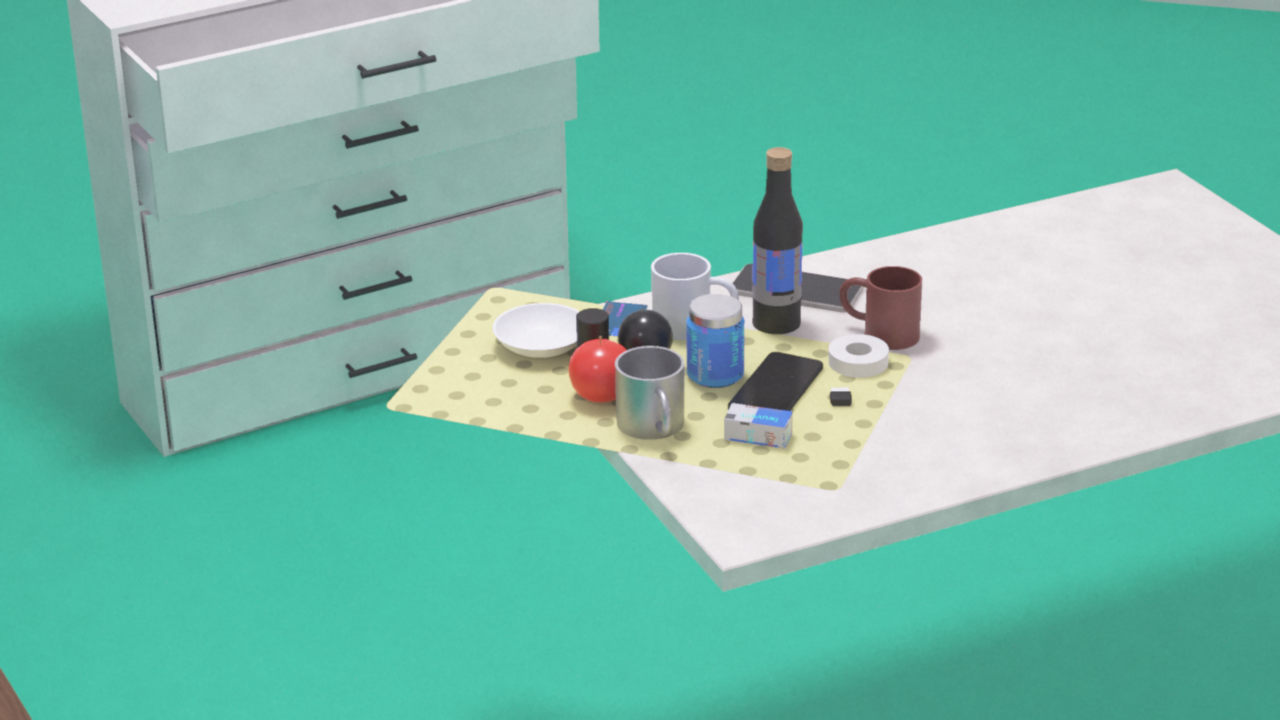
Could you estimate how far the mug at pixel [889, 305] is from the camera (m)? No need to be exact. Tell me briefly.
=> The camera is 3.0 meters from the mug at pixel [889, 305].
Where along the depth axis is the jar at pixel [715, 341], counting from the camera (m)? No need to be exact. Tell me briefly.
=> Maybe 3.0 meters.
How far into the scene is the point at [159, 43], counting from the camera (m)? No need to be exact. Tell me briefly.
=> Its depth is about 3.8 meters.
the phone at pixel [778, 381] further than 1.6 meters from cam
True or false?
=> True
What's the spatial distance between the phone at pixel [778, 381] and the point at [746, 293] (m)? No need to be exact. Tell me briefly.
=> It comes to 0.2 meters.
Camera-wise, the point at [638, 18] or the plug at pixel [840, 397], which is closer? Tell me briefly.
=> It's the plug at pixel [840, 397].
I'd like the distance from the camera to the point at [735, 322]. Answer in m. No need to be exact. Tell me briefly.
=> Estimated at 3.0 meters.
